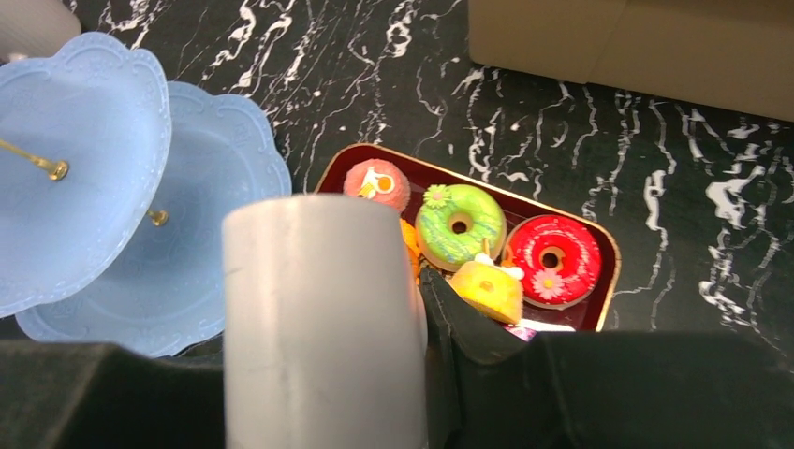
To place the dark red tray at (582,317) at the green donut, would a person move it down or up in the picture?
up

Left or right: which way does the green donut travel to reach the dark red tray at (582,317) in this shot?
right

